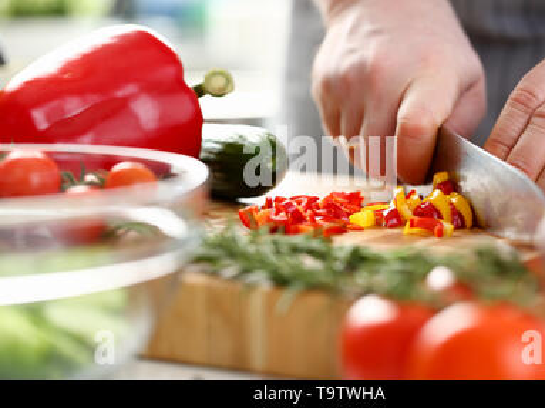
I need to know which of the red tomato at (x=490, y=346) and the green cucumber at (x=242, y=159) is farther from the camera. green cucumber
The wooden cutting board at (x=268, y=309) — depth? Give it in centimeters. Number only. 66.2
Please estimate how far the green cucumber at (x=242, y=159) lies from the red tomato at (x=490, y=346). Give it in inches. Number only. 17.1
